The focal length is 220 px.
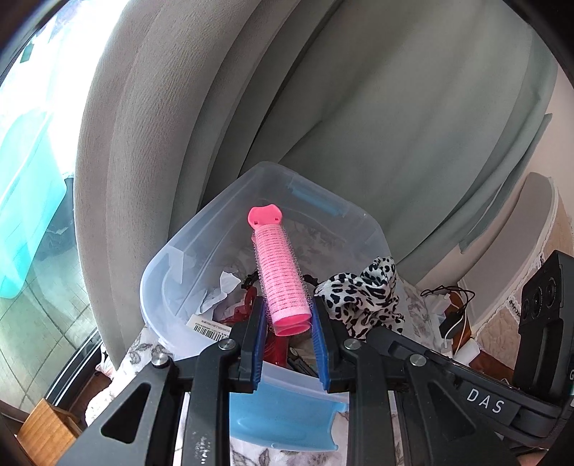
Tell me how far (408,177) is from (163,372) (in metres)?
0.510

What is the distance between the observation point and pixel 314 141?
0.406m

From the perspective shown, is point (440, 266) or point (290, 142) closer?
point (290, 142)

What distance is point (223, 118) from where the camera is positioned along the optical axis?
0.270 metres

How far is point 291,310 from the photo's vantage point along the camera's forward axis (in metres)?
0.113

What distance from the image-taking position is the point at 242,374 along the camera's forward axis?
0.069 m

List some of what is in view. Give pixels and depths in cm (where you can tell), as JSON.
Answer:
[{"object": "padded chair", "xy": [520, 244]}, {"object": "pink hair roller", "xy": [280, 272], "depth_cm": 12.9}, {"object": "leopard-print scrunchie", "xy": [362, 298], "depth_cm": 13.9}, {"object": "charger", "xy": [452, 315], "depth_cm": 40.0}, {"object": "clear plastic bin", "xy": [201, 247]}]

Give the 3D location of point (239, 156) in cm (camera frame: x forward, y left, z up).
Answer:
(40.7, 9.2, 17.9)

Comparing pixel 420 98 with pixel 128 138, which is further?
pixel 420 98

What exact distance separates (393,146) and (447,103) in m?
0.171

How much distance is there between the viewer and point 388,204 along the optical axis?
1.524ft

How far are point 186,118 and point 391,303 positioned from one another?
221 millimetres

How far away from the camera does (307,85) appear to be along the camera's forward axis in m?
0.335

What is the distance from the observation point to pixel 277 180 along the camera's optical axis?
0.311m

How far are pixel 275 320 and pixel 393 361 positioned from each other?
0.064 m

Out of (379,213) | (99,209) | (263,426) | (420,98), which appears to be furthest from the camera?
(379,213)

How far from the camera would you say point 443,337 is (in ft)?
1.341

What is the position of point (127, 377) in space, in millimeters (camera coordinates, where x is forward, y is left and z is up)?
(153, 165, -138)
